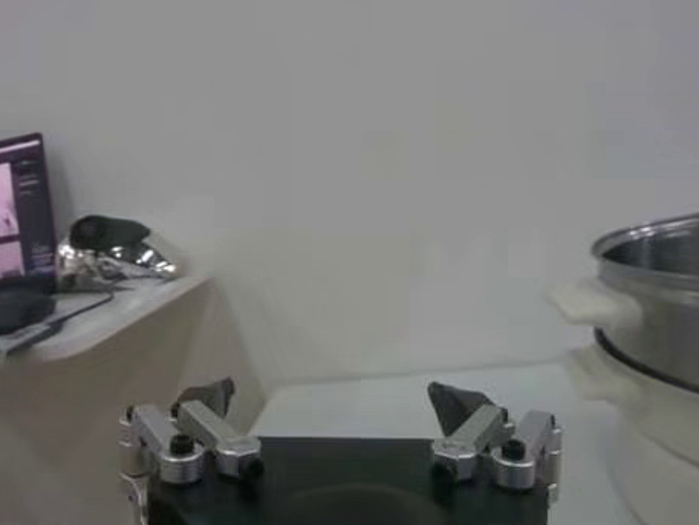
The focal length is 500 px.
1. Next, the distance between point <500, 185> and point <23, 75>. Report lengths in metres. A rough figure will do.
Approximately 0.77 metres
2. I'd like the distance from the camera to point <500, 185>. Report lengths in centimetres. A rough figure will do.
Approximately 73 centimetres
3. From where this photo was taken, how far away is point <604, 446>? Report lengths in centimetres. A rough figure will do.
Approximately 54 centimetres
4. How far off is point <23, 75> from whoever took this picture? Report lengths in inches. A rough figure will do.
Approximately 31 inches
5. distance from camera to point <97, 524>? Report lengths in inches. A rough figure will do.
Approximately 36 inches
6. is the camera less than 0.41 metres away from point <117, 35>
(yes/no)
No
